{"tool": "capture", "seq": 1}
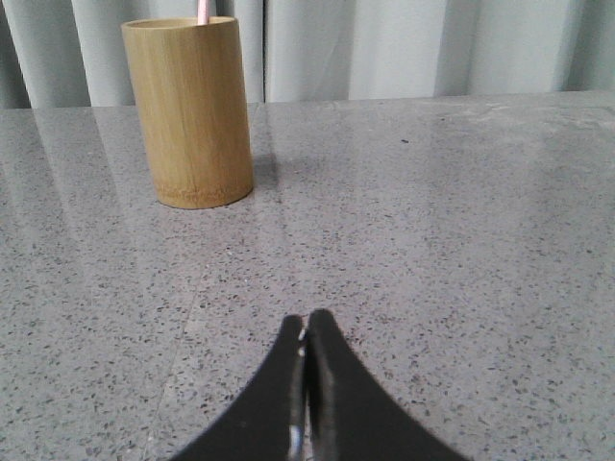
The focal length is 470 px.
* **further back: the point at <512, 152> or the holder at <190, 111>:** The point at <512, 152>.
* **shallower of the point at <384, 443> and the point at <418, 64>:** The point at <384, 443>.
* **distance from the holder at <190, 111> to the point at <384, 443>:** 29 cm.
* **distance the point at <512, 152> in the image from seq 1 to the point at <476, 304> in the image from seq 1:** 25 cm.
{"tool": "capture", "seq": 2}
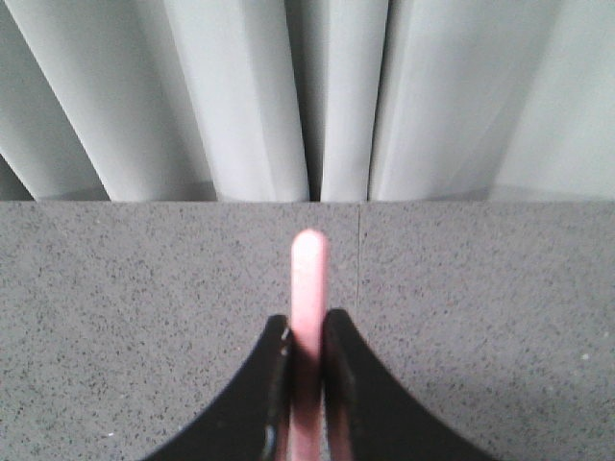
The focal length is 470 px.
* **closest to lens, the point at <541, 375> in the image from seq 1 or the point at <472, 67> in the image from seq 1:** The point at <541, 375> in the image from seq 1.
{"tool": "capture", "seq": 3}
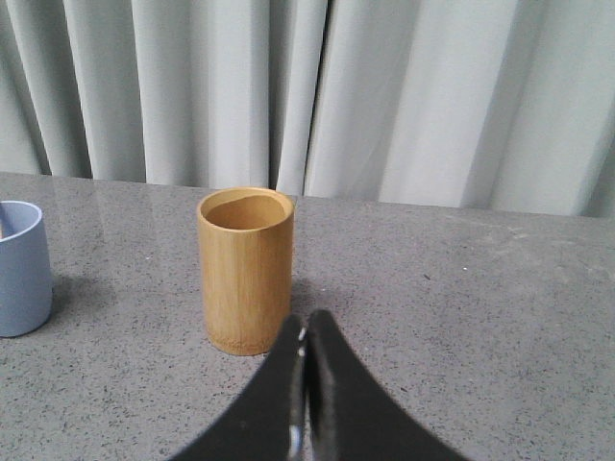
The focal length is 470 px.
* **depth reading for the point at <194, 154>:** 74 cm.
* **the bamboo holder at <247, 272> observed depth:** 37 cm.
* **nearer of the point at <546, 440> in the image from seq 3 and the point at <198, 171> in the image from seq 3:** The point at <546, 440> in the image from seq 3.
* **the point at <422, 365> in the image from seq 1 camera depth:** 21 cm.
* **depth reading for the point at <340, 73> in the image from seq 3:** 63 cm.
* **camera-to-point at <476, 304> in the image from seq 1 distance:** 25 cm.
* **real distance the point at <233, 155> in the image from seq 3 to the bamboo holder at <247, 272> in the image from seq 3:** 36 cm.
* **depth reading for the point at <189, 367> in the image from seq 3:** 40 cm.
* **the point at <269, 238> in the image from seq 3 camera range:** 37 cm.
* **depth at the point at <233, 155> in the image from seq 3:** 70 cm.
